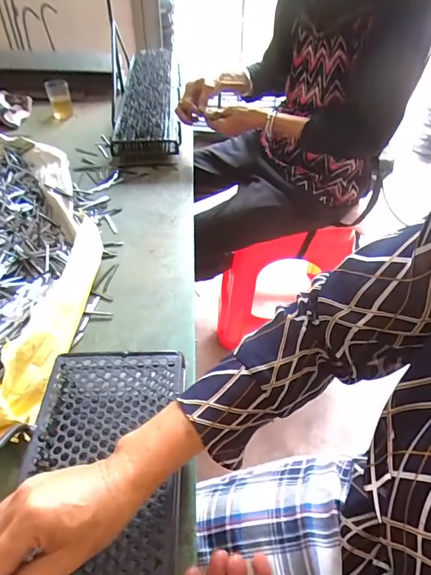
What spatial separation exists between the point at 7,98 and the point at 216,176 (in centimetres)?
66.9

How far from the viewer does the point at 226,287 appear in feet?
4.233

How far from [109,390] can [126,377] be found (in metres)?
0.023

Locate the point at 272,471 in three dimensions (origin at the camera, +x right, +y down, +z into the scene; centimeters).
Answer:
(7.0, 22.6, 47.8)

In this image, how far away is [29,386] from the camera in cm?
46.8

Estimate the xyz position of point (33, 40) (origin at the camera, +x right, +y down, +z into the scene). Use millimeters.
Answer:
(-773, -1046, 1656)

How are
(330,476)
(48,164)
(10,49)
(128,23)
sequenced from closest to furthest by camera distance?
(330,476) → (48,164) → (10,49) → (128,23)

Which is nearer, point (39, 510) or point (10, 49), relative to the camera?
point (39, 510)

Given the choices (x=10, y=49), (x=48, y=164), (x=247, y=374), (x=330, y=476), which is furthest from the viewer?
(x=10, y=49)

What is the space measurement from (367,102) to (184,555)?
2.980ft

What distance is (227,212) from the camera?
2.918 feet

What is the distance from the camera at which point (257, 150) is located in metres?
1.024

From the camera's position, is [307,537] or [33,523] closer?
[33,523]

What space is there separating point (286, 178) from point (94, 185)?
436 millimetres

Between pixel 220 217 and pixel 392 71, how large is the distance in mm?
461

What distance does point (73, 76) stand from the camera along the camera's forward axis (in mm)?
1260

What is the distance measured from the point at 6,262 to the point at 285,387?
0.513m

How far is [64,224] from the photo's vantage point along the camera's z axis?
28.01 inches

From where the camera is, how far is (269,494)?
1.475 feet

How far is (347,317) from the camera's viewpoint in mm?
314

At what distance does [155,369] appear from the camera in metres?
0.447

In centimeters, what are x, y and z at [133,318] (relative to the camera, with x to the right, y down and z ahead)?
(-12.2, 4.6, 58.0)

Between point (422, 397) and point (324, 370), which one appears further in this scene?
point (324, 370)
